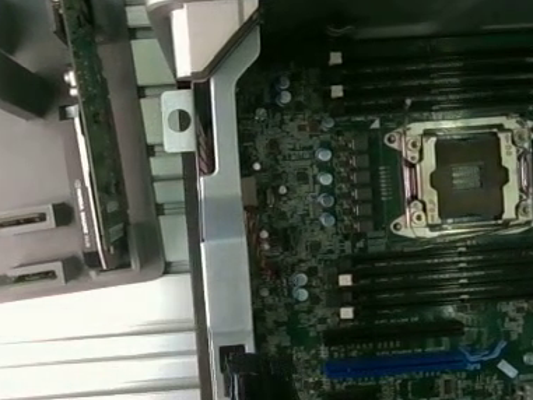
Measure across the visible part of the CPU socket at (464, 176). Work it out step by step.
Real size ≈ 8.4 cm
Opposite edges: (403, 181), (531, 172)
Size in pixels = √((531 − 403)² + (181 − 172)²) = 128 px
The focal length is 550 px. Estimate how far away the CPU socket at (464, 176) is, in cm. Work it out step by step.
Depth = focal length × real size / size in pixels = 550 × 8.4 / 128 = 36.1 cm
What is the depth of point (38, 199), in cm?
35.9
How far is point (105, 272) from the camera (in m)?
0.317
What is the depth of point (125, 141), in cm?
36.4
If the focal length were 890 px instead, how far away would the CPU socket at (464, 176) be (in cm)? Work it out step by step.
Depth = focal length × real size / size in pixels = 890 × 8.4 / 128 = 58.4 cm
